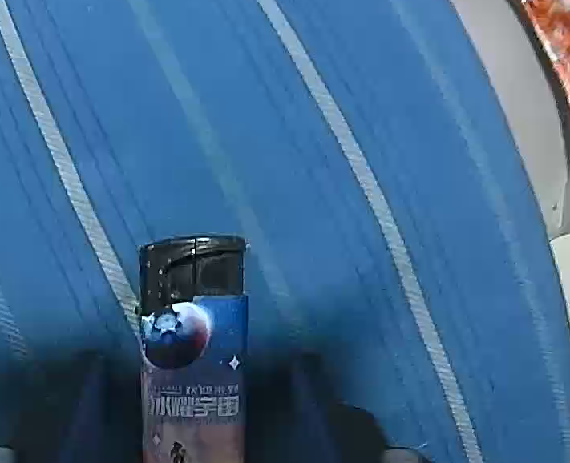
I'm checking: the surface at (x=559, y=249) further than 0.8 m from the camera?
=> no
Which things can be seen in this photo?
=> A lighter with a printed wrapper, a blue striped cloth, dark gripper-like shapes, and partly visible pale and reddish items at the right edge are in view.
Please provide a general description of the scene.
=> A lighter with a black top and a colourful printed wrapper stands out at the lower part of the view, against a blue striped fabric. Dark, blurred shapes lie along the bottom edge, while pale grey and reddish areas are partly visible at the upper right.
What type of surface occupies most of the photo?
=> A blue fabric with pale stripes.
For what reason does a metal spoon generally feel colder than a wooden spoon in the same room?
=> Metal conducts heat away from the hand more quickly than wood does.
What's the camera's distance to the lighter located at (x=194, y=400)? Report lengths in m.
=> 0.110
